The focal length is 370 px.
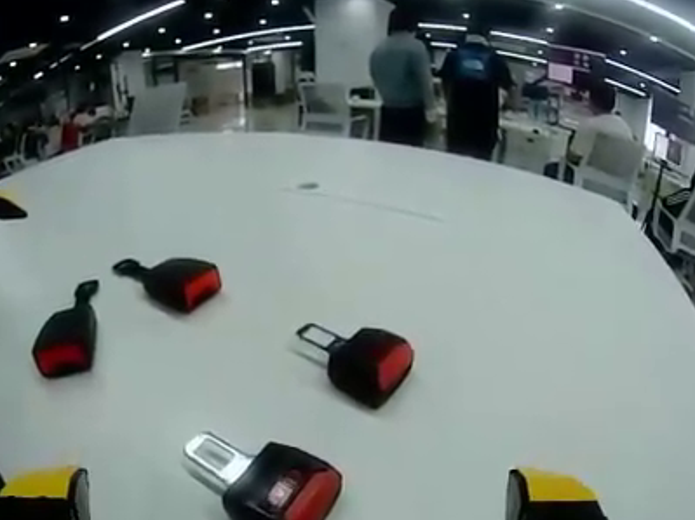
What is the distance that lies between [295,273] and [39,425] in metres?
0.293

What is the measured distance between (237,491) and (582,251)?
623mm

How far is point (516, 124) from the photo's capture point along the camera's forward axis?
255.1cm

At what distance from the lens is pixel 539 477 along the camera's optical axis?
0.278 feet

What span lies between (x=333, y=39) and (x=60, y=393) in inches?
229.25

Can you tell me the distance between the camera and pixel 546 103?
3561 millimetres

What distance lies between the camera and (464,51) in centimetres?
231.0

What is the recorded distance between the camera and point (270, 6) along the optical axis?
517.3 centimetres

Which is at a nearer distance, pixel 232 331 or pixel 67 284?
pixel 232 331

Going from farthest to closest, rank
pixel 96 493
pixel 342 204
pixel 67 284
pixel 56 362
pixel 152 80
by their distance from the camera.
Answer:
pixel 152 80, pixel 342 204, pixel 67 284, pixel 56 362, pixel 96 493

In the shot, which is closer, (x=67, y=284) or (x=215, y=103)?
(x=67, y=284)

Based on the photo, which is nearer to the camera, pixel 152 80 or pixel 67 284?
pixel 67 284

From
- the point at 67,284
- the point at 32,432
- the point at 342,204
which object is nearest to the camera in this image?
the point at 32,432

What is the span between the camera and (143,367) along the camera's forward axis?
0.823 feet

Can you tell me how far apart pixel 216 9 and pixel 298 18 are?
1.510 meters

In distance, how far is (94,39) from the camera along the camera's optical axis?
462.2cm

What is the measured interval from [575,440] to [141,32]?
7.506m

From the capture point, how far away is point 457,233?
536 mm

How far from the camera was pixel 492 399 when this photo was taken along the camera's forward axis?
0.817 ft

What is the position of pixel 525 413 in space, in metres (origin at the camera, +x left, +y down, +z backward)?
(-0.138, 0.106, -0.237)

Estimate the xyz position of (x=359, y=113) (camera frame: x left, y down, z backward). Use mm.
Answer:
(-146, -1302, -3113)

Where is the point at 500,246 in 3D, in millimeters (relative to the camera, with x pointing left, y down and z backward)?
(-226, -27, -513)

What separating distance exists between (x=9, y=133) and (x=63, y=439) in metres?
6.835
